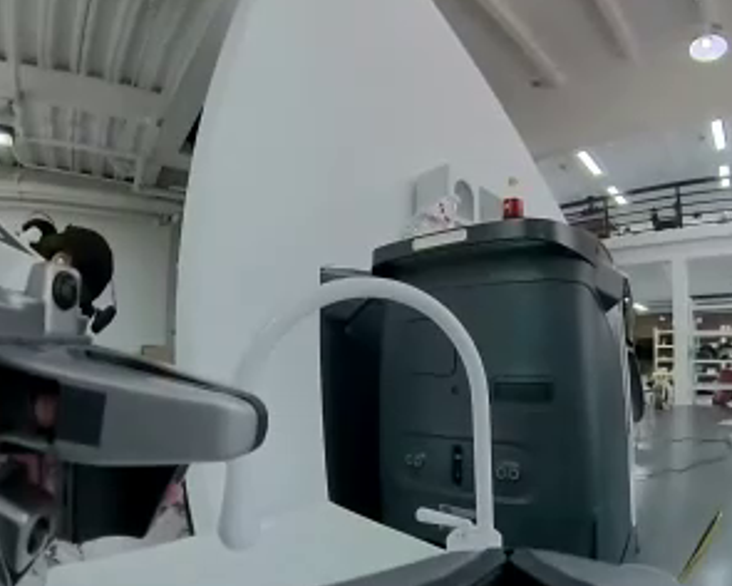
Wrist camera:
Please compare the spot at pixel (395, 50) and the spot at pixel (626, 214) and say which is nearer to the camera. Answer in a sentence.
Of the spot at pixel (395, 50) and the spot at pixel (626, 214), nearest the camera position is the spot at pixel (395, 50).
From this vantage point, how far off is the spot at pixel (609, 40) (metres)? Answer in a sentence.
The camera depth at the spot at pixel (609, 40) is 4.25 metres.
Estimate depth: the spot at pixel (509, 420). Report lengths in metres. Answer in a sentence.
The distance between the lens and the spot at pixel (509, 420) is 0.64 metres.
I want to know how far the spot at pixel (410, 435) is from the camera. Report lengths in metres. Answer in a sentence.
The spot at pixel (410, 435) is at a depth of 0.80 metres.
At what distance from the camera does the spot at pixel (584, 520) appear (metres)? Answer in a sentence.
The range from the camera to the spot at pixel (584, 520) is 0.53 metres.
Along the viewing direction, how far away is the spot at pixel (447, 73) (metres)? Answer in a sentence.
In camera coordinates, the spot at pixel (447, 73) has a depth of 2.56 metres.
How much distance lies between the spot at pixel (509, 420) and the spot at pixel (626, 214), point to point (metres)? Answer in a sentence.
The spot at pixel (509, 420) and the spot at pixel (626, 214) are 5.94 metres apart.
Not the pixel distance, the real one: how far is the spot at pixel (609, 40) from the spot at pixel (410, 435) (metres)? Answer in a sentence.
A string stretched from the spot at pixel (609, 40) to the spot at pixel (410, 435) would measure 6.13 metres.
